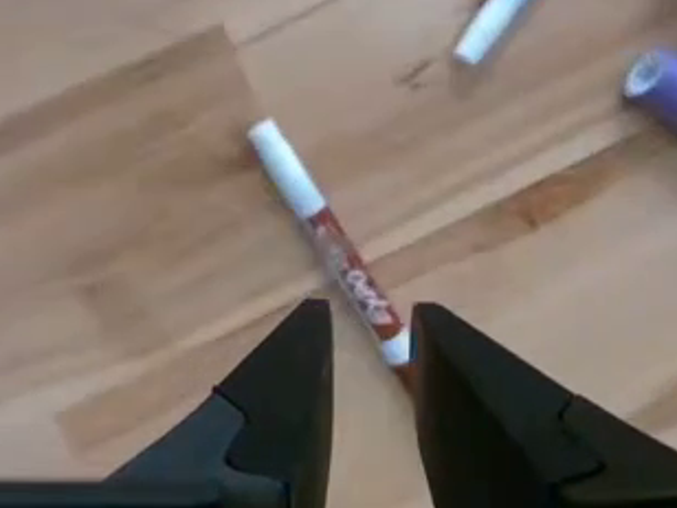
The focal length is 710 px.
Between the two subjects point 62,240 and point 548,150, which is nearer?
point 62,240

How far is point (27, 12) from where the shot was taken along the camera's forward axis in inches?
7.46

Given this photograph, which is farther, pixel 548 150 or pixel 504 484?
pixel 548 150

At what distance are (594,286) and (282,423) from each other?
21.5 centimetres

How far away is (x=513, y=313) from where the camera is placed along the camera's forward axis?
0.253 metres

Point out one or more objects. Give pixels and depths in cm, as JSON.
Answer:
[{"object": "brown marker", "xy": [328, 243], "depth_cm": 22.6}]

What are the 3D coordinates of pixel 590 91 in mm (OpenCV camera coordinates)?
(85, -55, 240)

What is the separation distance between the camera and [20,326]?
210 millimetres

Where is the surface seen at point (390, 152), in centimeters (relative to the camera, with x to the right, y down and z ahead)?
(1.6, -3.2, 22.7)

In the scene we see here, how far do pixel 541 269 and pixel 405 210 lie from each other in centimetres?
5.6

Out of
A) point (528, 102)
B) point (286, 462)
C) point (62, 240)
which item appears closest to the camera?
point (286, 462)

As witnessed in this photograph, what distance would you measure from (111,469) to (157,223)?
0.082 m

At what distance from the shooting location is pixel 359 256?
0.762 ft

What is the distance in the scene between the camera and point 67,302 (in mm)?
212

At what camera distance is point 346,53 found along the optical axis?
0.707 ft

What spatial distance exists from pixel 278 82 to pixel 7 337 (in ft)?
0.363

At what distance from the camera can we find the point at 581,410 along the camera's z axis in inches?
2.89

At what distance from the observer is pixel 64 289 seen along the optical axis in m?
0.211
